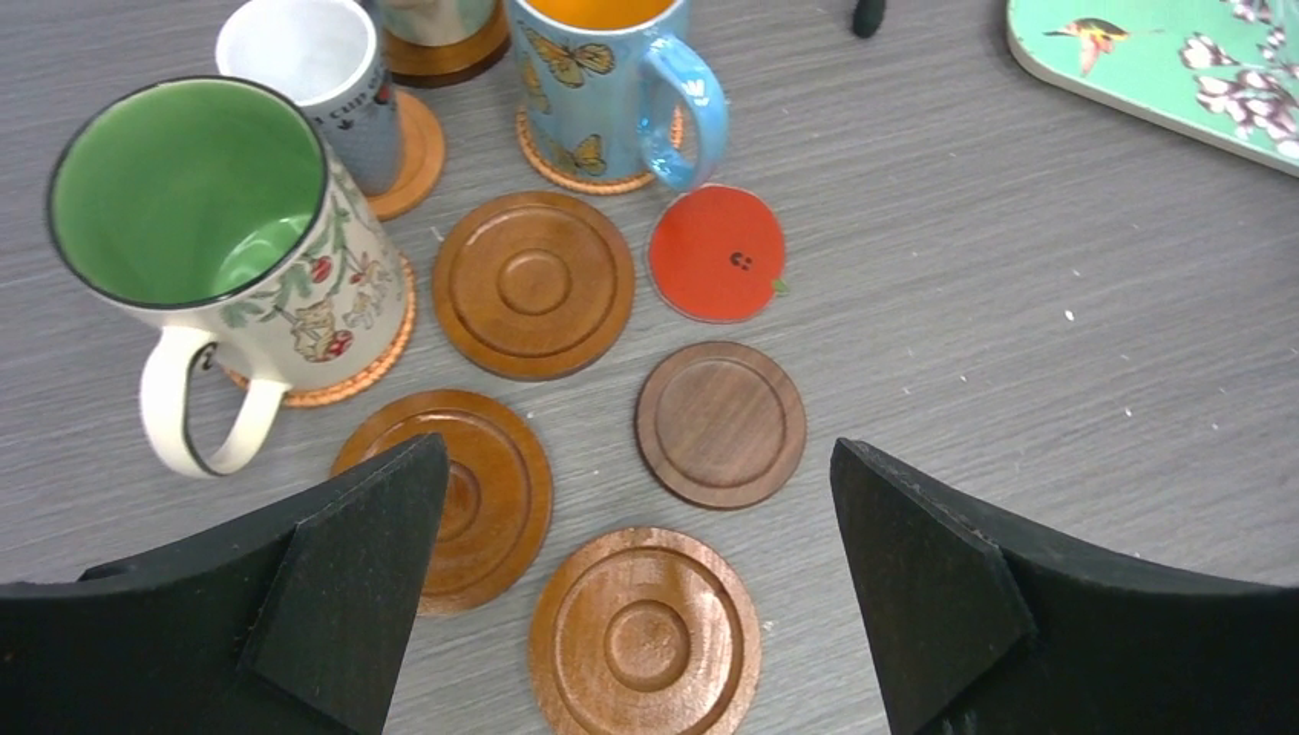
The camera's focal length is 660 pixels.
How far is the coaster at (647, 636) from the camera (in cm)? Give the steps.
Physical span ≈ 10.7 cm
Edges: (530, 631), (759, 631)
Apparent span = 759 − 530 = 229 px
Distance = focal length × physical span ÷ apparent span = 660 × 10.7 ÷ 229 = 30.8 cm
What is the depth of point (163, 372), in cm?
23.9
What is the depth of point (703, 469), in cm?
33.7
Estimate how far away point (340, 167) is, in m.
0.270
